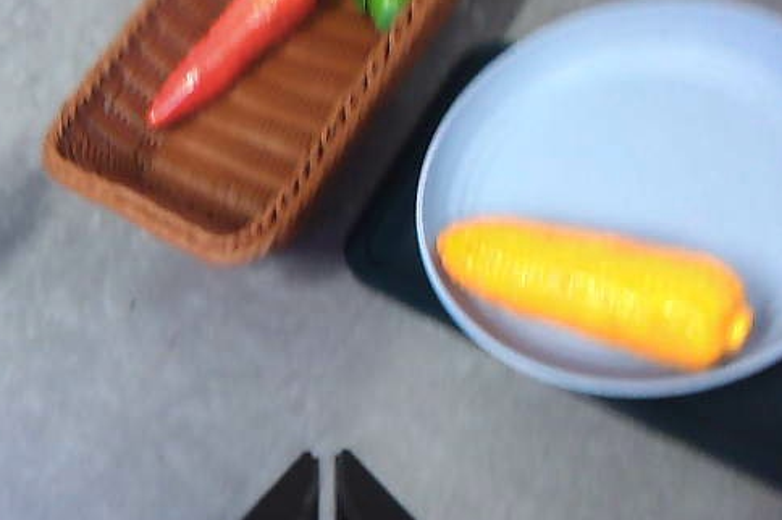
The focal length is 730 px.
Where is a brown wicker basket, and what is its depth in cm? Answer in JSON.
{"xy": [222, 183], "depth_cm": 45.3}
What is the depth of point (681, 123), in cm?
36.1
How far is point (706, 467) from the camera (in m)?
0.302
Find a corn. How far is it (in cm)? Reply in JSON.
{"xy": [668, 304], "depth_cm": 28.7}
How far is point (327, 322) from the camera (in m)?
0.399
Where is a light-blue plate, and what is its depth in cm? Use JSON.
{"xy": [660, 118], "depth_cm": 36.6}
